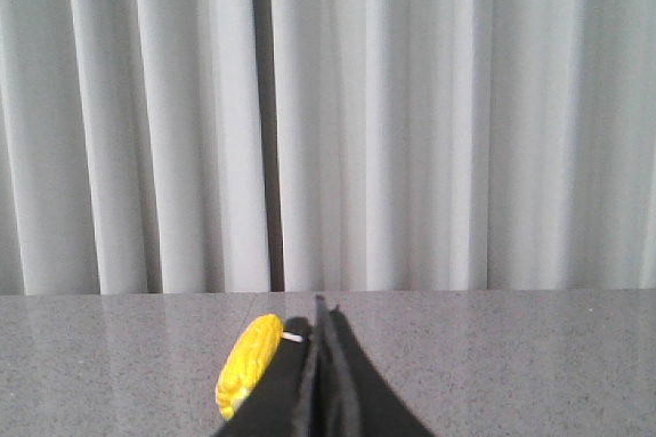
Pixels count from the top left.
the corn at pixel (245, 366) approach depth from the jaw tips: 0.296 meters
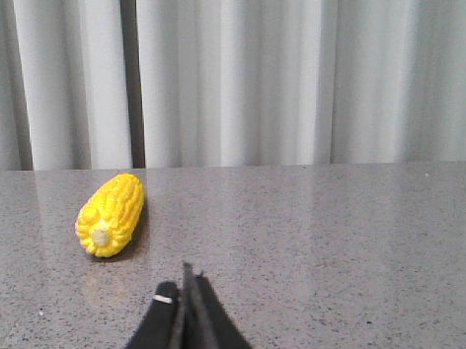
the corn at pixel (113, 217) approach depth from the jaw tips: 0.280 meters
